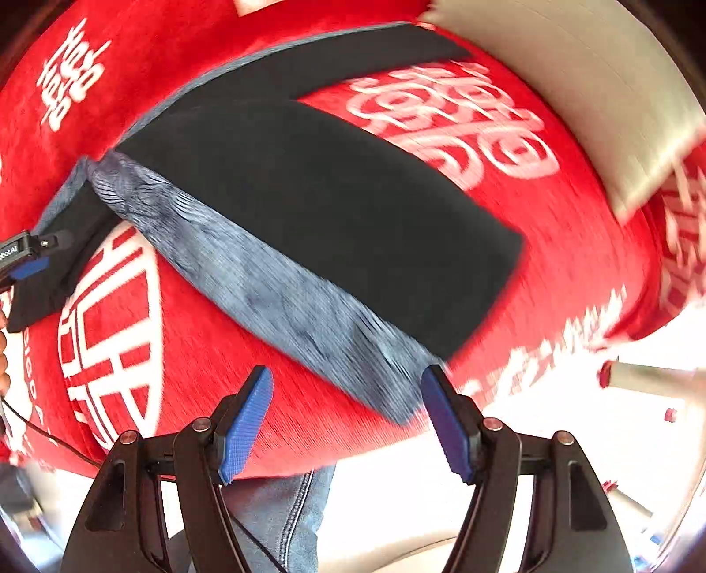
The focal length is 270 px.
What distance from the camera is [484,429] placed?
7.1 cm

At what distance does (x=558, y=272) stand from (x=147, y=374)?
1.077 feet

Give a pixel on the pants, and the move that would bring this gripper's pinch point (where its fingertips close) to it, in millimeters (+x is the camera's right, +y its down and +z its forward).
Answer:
(336,199), offset (-8, -102, 37)

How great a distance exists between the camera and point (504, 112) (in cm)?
17.7

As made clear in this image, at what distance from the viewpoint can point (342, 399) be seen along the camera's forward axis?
15.7 cm

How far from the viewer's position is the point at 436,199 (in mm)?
162

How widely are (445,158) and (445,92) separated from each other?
9.0 cm

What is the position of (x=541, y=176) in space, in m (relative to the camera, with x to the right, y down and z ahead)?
(0.159, -0.102, 0.162)

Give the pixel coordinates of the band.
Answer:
[283, 304]

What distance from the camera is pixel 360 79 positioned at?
0.624ft

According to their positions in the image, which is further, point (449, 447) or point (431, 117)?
point (431, 117)

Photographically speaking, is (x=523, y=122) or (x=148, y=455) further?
(x=523, y=122)

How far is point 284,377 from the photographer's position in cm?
16.1

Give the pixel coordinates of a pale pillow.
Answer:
[574, 88]

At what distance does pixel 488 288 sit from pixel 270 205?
0.151 m

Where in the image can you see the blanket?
(274,384)

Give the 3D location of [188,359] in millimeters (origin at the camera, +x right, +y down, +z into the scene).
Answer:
(-113, 42, 167)

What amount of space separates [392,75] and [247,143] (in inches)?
5.99

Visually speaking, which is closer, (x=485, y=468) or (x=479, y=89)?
(x=485, y=468)

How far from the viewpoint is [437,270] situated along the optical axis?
155mm

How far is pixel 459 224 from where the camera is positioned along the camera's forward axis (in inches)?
6.25
